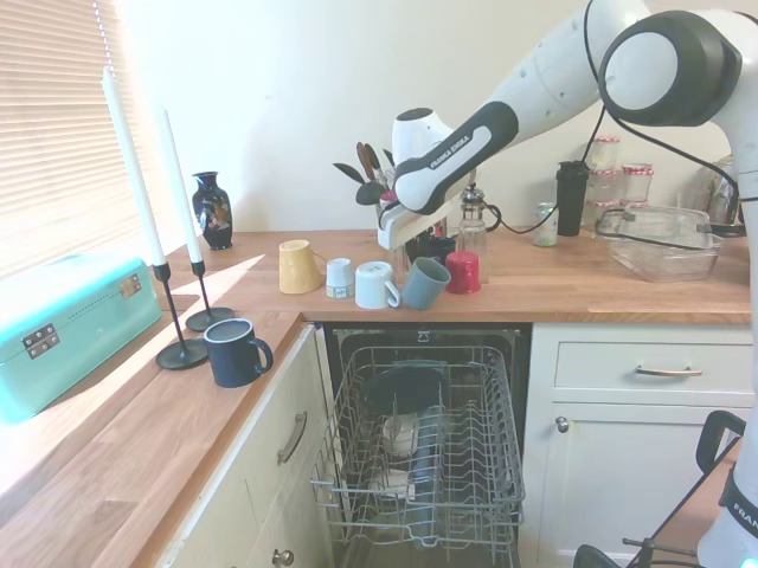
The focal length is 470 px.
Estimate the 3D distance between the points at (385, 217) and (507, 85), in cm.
35.1
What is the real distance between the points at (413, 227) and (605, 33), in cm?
50.8
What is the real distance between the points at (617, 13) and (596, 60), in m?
0.049
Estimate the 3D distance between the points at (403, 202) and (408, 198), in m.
0.020
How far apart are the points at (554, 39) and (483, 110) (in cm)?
11.8
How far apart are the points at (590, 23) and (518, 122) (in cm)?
13.8
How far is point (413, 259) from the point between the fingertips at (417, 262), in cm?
2.5
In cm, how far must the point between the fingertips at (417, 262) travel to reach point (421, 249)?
3.7
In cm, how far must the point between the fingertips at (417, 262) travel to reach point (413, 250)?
5.8
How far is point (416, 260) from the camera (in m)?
1.045
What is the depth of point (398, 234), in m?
0.947
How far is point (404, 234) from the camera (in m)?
0.960
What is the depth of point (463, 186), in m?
0.814
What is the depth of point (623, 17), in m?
0.520
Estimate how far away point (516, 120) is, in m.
0.634
